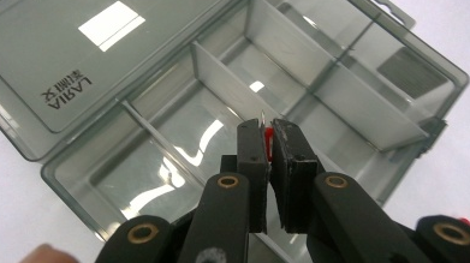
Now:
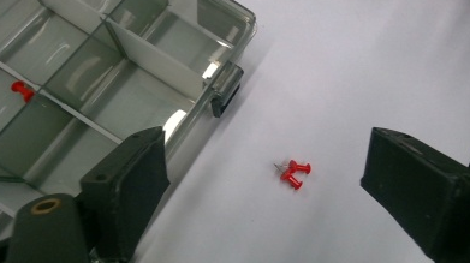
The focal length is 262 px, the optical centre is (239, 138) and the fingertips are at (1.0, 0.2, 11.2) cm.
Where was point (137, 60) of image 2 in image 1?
[324, 97]
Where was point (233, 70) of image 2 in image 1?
[439, 124]
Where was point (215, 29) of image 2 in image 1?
[406, 86]
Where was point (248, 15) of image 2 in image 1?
[460, 77]
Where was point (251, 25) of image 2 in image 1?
[462, 88]
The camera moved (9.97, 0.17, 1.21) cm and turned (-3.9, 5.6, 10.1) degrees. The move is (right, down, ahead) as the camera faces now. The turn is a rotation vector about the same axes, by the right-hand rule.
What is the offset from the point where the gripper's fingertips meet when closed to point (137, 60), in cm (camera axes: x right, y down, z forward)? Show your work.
In image 1: (324, 97)
Lens distortion: small
Corrected for the turn = (324, 97) rotated by (3.9, -5.6, -10.1) degrees = (288, 68)
Disparity in x = 288 - 137 = 151 px
Pixels from centre = 288 - 239 = 49 px
Depth = (focal length * move right - pixels from centre * move ahead) / disparity = (262 * 9.97 - 49 * 1.21) / 151 = (2612.14 - 59.29) / 151 = 2552.85 / 151 = 16.9 cm
Right of the camera = (x - centre x) * depth / focal length = (137 - 239) * 16.9 / 262 = -6.6 cm
Down from the camera = (y - centre y) * depth / focal length = (60 - 138) * 16.9 / 262 = -5.0 cm
From the fingertips = (right, down, depth) - fingertips = (-6.6, -5.0, 16.9) - (1.0, 0.2, 11.2) = (-7.6, -5.2, 5.7) cm
Is that point where the fingertips would close? no
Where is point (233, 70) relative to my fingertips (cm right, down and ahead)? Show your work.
In image 1: (439, 124)
Lens distortion: small
Corrected for the turn = (439, 124) rotated by (3.9, -5.6, -10.1) degrees = (396, 77)
Disparity in x = 396 - 233 = 163 px
Pixels from centre = 396 - 239 = 157 px
Depth = (focal length * move right - pixels from centre * move ahead) / disparity = (262 * 9.97 - 157 * 1.21) / 163 = (2612.14 - 189.97) / 163 = 2422.17 / 163 = 14.9 cm
Right of the camera = (x - centre x) * depth / focal length = (233 - 239) * 14.9 / 262 = -0.3 cm
Down from the camera = (y - centre y) * depth / focal length = (70 - 138) * 14.9 / 262 = -3.9 cm
From the fingertips = (right, down, depth) - fingertips = (-0.3, -3.9, 14.9) - (1.0, 0.2, 11.2) = (-1.3, -4.1, 3.7) cm
Is that point where the fingertips would close? no
